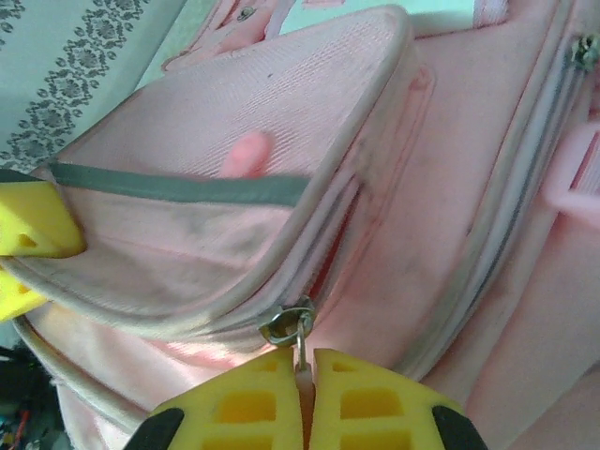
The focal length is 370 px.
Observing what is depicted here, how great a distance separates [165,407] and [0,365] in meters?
0.47

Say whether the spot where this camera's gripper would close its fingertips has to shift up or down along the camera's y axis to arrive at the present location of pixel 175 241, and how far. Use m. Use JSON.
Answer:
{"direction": "up", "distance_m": 0.031}

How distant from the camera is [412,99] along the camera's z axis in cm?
13.3

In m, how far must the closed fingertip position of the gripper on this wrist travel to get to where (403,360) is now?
0.04

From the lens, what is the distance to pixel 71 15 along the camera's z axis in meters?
0.60

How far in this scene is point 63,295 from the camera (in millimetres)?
118

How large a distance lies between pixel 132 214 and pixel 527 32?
6.48 inches

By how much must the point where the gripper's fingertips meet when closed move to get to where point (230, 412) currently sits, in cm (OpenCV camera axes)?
(-1.4, 0.0, -2.3)

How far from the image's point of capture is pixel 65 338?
0.15m

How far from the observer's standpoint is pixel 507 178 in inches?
4.68

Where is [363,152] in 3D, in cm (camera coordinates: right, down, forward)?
(1.8, -2.2, 10.5)

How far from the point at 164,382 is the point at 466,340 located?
9.9 centimetres

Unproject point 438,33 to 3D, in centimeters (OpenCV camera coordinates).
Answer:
(5.9, -8.3, 15.5)

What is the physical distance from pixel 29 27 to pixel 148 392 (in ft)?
2.26

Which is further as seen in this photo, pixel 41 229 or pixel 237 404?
pixel 41 229

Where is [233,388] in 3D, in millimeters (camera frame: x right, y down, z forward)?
(-13, 31, 71)

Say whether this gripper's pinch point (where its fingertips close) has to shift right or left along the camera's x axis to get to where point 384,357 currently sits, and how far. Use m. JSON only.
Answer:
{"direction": "right", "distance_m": 0.025}

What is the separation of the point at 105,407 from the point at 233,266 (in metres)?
0.07

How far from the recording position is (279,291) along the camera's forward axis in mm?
88

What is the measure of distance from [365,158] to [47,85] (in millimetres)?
701

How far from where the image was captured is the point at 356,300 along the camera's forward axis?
0.12 metres

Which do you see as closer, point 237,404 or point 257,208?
point 237,404

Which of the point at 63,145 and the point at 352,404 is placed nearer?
the point at 352,404

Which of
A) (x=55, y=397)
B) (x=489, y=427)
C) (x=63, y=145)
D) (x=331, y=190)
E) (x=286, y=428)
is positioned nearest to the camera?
(x=286, y=428)

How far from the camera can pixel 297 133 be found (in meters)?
0.11

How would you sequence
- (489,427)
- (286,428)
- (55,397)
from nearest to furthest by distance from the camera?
(286,428)
(489,427)
(55,397)

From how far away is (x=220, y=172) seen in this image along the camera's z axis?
122 millimetres
